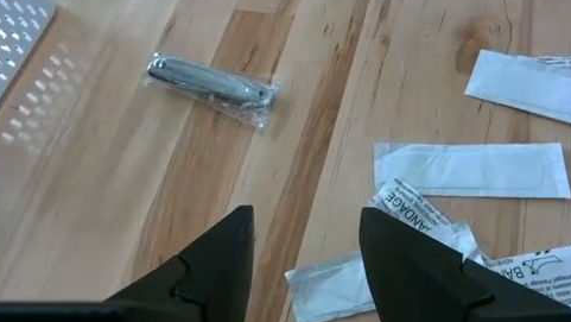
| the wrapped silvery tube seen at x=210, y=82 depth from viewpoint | 22.7 centimeters |
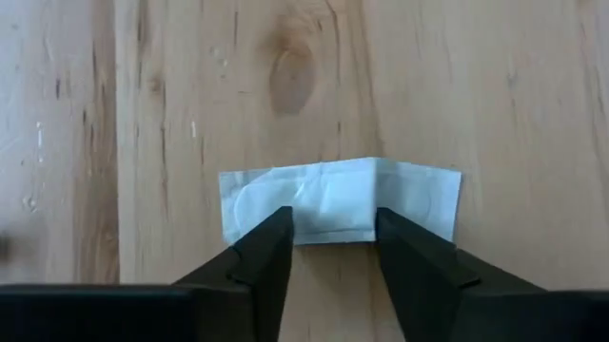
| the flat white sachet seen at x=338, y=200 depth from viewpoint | 10.1 centimeters |
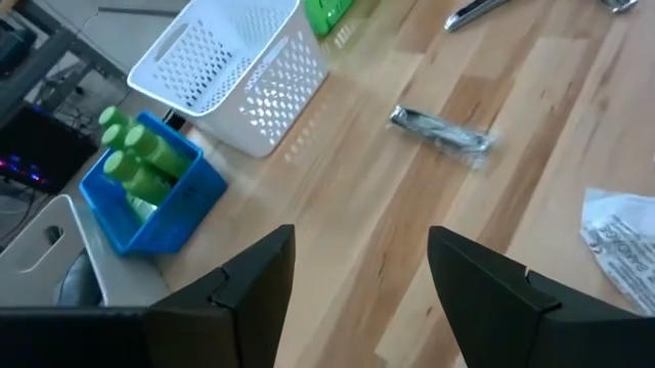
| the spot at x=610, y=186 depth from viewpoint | 20.0 centimeters |
